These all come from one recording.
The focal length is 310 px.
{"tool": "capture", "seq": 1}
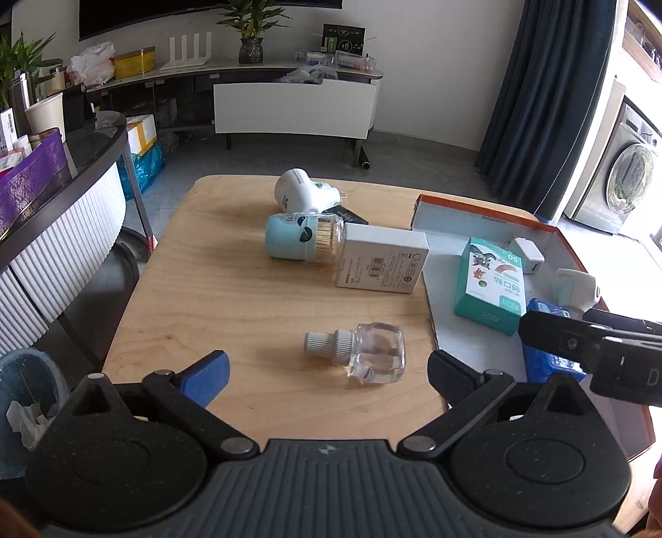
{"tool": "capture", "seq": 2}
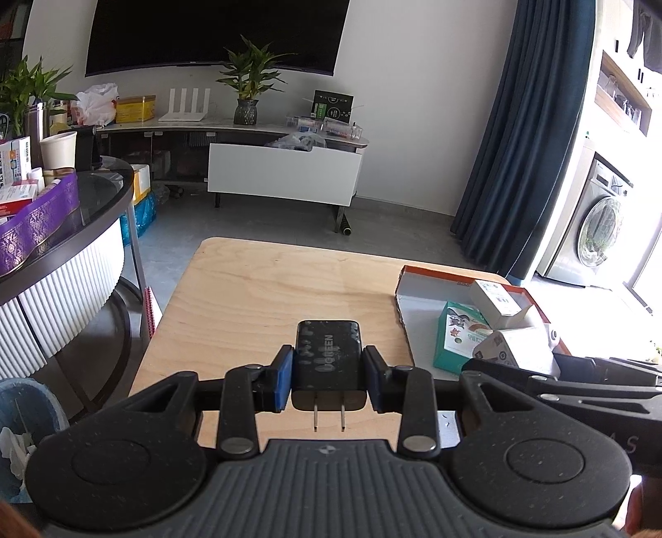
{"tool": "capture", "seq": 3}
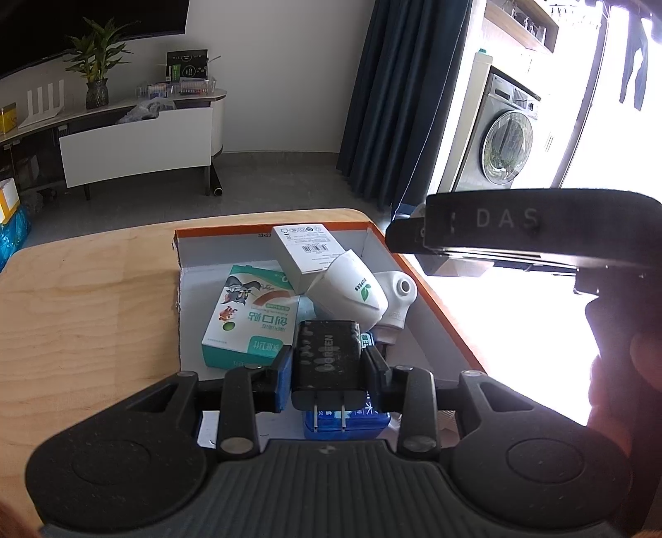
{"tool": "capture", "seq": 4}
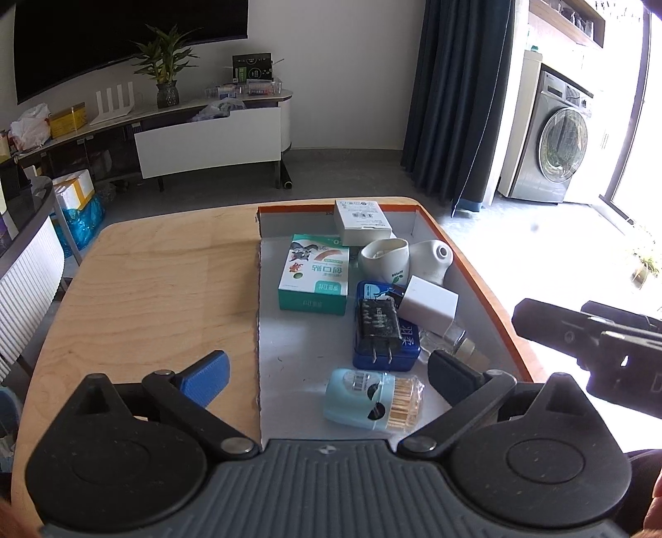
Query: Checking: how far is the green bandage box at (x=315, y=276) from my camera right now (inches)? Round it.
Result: around 12 in
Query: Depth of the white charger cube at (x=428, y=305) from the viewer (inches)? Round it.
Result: around 10 in
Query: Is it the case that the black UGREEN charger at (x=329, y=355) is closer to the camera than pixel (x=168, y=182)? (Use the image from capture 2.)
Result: yes
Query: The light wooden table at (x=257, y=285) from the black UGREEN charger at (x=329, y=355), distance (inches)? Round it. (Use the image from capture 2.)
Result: around 10 in
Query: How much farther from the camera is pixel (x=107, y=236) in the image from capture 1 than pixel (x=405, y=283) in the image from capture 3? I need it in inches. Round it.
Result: 8 in
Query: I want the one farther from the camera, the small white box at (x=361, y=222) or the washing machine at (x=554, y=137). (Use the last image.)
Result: the washing machine
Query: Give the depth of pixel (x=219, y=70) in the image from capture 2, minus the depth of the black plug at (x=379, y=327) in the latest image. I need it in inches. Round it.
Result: 35 in
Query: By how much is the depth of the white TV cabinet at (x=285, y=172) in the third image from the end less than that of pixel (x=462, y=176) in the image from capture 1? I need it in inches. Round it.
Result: 11 in
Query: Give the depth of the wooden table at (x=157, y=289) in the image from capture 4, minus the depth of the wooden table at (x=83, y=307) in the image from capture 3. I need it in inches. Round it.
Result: 3 in
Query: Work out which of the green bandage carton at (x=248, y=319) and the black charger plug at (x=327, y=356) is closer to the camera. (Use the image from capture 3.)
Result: the black charger plug
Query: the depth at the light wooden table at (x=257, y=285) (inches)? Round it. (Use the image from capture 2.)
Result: around 15 in
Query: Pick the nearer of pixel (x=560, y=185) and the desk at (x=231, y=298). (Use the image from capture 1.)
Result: the desk at (x=231, y=298)
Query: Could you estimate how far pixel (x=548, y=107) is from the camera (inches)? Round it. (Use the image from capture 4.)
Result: around 42 in
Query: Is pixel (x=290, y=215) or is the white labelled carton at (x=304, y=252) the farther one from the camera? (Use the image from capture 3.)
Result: pixel (x=290, y=215)
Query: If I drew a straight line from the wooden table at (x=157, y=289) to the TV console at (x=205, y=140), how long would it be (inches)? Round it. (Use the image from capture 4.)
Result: around 35 in
